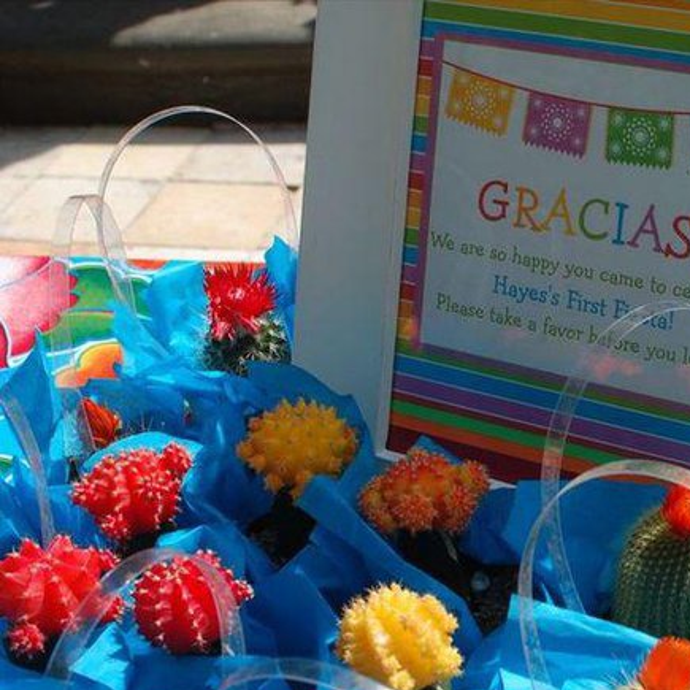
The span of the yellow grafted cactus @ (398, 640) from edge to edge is 5.3 centimeters.
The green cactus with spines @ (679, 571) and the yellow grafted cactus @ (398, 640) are 13.7 centimeters apart.
